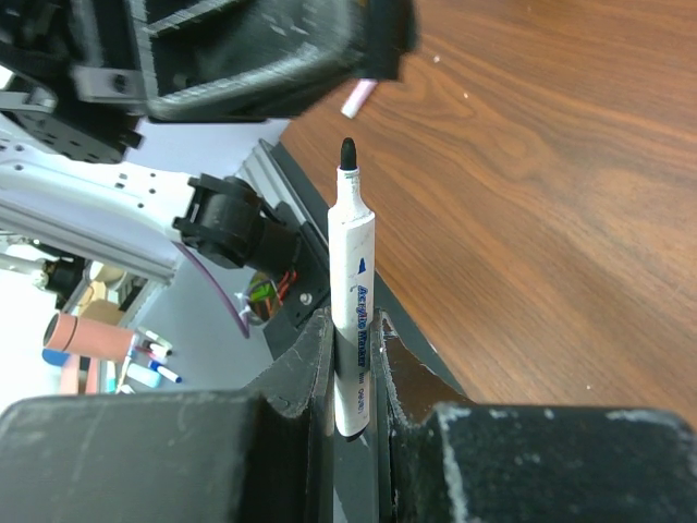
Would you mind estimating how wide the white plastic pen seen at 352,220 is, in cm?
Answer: 1.2 centimeters
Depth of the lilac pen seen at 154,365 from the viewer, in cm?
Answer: 68.9 centimeters
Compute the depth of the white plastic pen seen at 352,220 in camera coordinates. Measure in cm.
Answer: 11.2 centimeters
